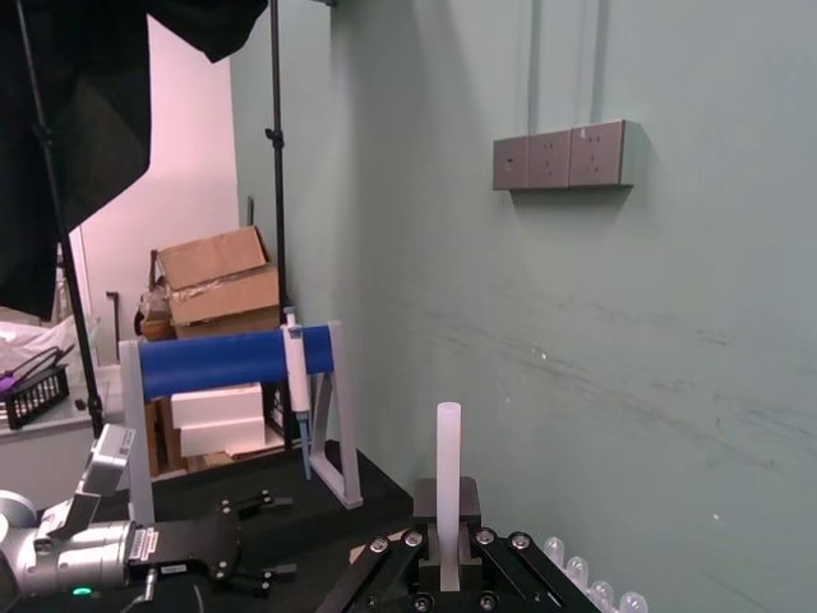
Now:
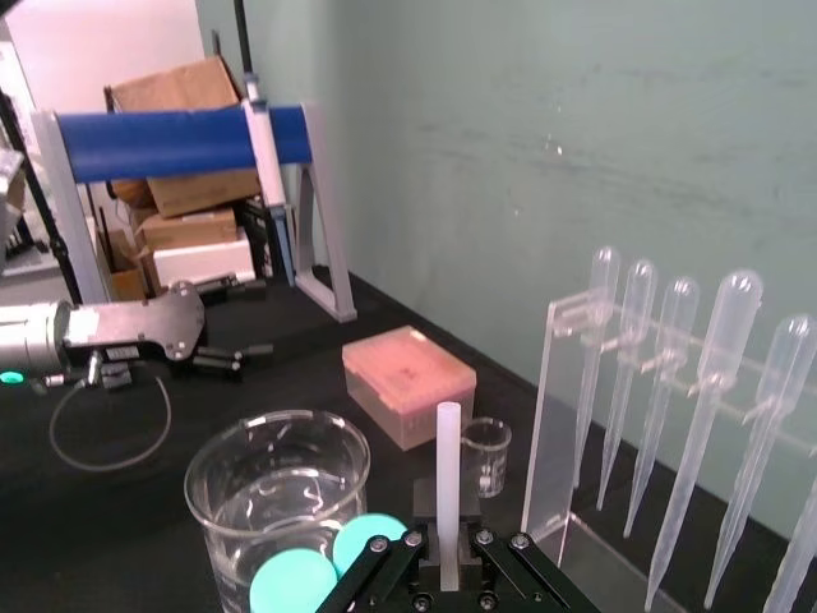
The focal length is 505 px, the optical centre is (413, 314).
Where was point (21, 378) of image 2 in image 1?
[88, 591]
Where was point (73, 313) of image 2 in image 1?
[137, 532]
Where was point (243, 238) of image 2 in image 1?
[256, 384]
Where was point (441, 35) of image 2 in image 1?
[445, 245]
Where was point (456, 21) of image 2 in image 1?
[458, 238]
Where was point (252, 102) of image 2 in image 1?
[289, 329]
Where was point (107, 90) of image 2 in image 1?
[154, 252]
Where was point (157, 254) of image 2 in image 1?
[174, 399]
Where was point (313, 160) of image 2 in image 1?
[334, 369]
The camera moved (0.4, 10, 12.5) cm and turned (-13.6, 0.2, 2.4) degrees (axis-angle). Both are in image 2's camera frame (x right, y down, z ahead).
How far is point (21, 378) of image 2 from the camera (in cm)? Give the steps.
Match in image 1: (88, 591)
Lens distortion: small
Corrected for the turn = (88, 591) rotated by (13.6, -0.2, -2.4) degrees = (125, 463)
Shift in x = 125 - 21 = 104 px
Pixels from centre = 125 - 413 = -288 px
Depth = (focal length * move right - pixels from centre * move ahead) / shift = (505 * 0.4 - (-288) * 12.5) / 104 = (202 - (-3600)) / 104 = 3802 / 104 = 36.6 cm
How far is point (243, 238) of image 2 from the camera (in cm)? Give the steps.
Match in image 1: (256, 384)
Lens distortion: small
Corrected for the turn = (256, 384) rotated by (13.6, -0.2, -2.4) degrees = (256, 270)
Shift in y = 270 - 238 = 32 px
Pixels from centre = 270 - 314 = -44 px
Depth = (focal length * move down - pixels from centre * move ahead) / shift = (505 * 10 - (-44) * 12.5) / 32 = (5050 - (-550)) / 32 = 5600 / 32 = 175.0 cm
